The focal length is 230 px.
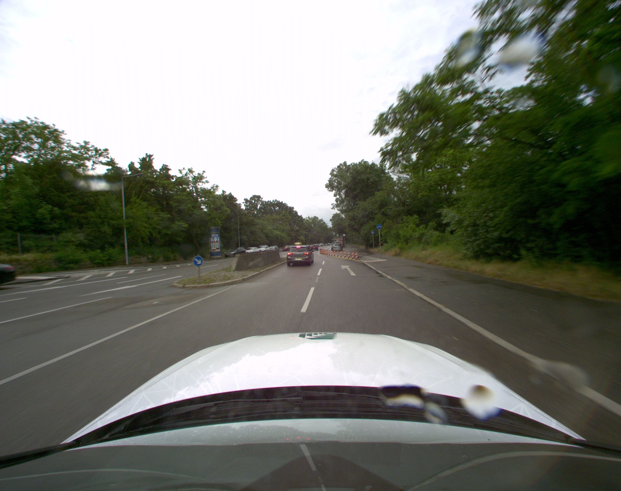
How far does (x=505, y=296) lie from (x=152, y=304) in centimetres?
919

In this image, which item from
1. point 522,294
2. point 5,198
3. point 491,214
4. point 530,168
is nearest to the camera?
point 522,294

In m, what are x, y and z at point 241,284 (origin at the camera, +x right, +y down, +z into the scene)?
(-3.02, 1.63, 9.53)

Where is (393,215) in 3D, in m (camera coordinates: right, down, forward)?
(10.11, -3.64, 29.88)

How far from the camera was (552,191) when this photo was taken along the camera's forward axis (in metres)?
5.61

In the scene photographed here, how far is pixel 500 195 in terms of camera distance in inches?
291

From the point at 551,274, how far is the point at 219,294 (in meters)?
10.3

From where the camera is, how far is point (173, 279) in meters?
11.4

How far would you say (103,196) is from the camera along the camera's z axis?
80.8 feet

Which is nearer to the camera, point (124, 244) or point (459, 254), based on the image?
point (459, 254)

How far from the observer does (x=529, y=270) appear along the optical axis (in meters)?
7.47

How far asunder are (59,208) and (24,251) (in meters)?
3.88

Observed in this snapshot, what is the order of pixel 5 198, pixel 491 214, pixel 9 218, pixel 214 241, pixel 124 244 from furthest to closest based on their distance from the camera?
pixel 214 241, pixel 124 244, pixel 5 198, pixel 9 218, pixel 491 214

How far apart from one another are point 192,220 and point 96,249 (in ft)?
33.2

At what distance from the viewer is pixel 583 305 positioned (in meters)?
4.77

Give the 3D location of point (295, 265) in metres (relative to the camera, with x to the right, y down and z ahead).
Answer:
(-1.36, 1.54, 16.54)

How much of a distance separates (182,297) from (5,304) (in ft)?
16.1

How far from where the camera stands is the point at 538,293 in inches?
234

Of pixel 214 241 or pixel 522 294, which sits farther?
pixel 214 241

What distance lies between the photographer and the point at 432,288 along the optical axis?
745 cm

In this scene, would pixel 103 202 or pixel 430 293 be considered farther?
pixel 103 202

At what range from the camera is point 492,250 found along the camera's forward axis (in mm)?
9700

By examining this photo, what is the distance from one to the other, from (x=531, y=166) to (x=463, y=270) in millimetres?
5184
